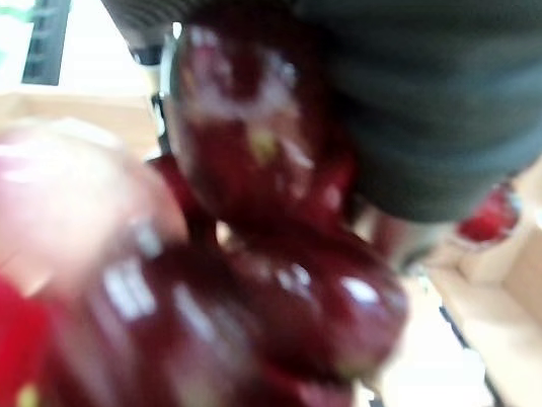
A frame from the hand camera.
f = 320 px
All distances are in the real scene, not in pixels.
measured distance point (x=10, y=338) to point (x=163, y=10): 8.2 cm.
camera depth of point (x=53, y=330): 6.4 cm.
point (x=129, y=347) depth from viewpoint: 5.9 cm.
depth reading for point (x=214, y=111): 7.0 cm.
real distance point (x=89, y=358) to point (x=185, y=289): 2.2 cm.
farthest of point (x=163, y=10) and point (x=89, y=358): Point (x=163, y=10).
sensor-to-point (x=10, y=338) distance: 6.2 cm.
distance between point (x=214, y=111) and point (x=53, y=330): 5.8 cm.
